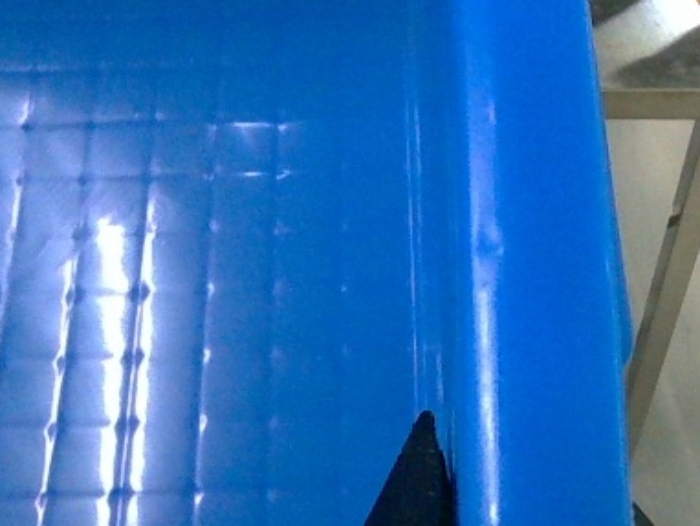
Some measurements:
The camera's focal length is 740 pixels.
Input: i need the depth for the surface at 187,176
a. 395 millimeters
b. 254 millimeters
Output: b
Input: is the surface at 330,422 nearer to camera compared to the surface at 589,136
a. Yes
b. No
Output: b
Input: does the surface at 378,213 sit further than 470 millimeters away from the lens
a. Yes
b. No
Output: b
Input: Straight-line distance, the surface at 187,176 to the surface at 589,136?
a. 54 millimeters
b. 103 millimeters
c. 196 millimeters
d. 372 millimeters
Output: c
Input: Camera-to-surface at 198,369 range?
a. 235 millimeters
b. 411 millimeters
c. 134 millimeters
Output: a
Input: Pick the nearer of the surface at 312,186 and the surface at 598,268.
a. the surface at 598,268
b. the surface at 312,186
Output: a
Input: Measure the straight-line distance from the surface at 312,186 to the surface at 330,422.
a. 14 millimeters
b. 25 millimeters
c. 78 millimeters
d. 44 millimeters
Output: c
